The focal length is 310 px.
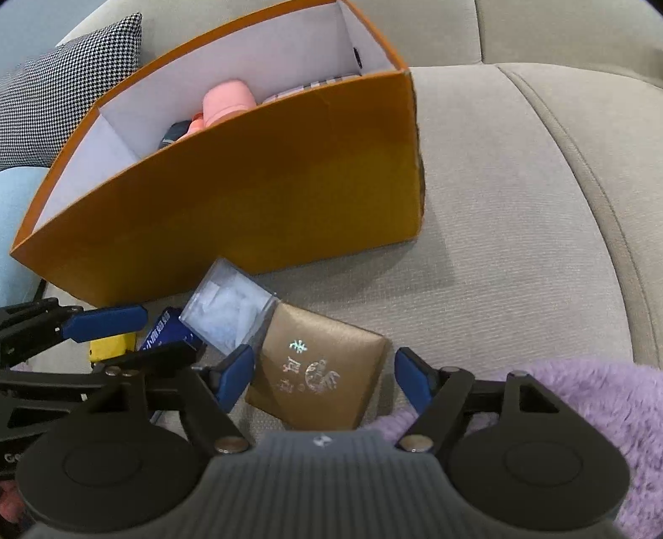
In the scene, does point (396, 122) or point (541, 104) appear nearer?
point (396, 122)

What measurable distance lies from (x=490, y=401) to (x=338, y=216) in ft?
0.397

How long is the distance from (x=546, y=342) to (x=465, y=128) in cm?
19.3

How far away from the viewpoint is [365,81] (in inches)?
3.87

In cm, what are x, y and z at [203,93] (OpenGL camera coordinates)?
(-13.0, 18.0, -26.6)

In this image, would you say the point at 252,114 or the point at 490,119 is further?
the point at 490,119

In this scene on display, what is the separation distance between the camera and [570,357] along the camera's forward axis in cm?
14.2

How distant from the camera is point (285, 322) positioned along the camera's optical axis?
0.462ft

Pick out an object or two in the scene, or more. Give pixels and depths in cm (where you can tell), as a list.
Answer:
- clear box (229, 312)
- purple fluffy fabric (582, 407)
- grey sofa seat (519, 247): 18.1 cm
- gold-brown case (319, 365): 13.3 cm

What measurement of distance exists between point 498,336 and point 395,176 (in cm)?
10.8

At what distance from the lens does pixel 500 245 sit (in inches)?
7.29

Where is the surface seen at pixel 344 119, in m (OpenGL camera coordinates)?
(0.005, 0.058, -0.113)

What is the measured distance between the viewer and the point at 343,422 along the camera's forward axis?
128mm

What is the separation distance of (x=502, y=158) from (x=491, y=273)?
10.9cm

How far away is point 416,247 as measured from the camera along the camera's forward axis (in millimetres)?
200

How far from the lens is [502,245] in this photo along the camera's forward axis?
0.185 m

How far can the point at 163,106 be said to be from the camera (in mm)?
265
